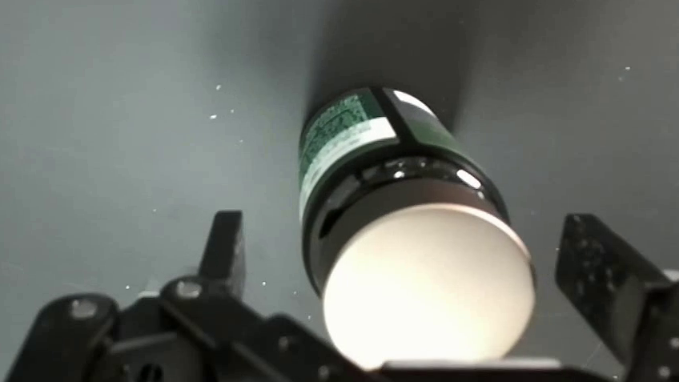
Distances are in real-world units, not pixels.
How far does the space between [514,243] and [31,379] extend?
0.111m

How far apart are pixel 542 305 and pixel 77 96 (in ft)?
0.796

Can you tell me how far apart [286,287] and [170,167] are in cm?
8.2

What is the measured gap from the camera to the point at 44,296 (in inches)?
11.08

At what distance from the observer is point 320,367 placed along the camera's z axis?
0.287 feet

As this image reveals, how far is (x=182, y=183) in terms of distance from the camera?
263mm

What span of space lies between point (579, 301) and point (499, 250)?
2.6 cm

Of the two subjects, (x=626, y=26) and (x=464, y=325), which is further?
(x=626, y=26)

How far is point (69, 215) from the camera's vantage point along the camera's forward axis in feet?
0.870

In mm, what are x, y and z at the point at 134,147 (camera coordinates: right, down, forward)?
(-92, -19, 255)

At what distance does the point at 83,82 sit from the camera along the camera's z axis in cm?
24.1

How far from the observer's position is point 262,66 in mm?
245

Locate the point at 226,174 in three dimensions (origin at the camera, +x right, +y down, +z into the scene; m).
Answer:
(-0.052, -0.008, 0.263)

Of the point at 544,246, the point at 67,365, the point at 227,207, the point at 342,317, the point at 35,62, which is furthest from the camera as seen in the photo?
the point at 544,246

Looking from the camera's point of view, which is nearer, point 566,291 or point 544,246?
point 566,291

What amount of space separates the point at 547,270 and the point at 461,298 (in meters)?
0.158

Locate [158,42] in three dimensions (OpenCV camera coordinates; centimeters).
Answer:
(-7.5, -6.2, 23.7)

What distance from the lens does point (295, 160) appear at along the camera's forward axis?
263 millimetres

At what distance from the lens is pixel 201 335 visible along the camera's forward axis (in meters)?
0.100

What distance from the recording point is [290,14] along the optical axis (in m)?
0.238

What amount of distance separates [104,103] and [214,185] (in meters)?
0.060

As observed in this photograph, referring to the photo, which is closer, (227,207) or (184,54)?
(184,54)

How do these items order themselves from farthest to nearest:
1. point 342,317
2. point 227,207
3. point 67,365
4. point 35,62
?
point 227,207 → point 35,62 → point 342,317 → point 67,365
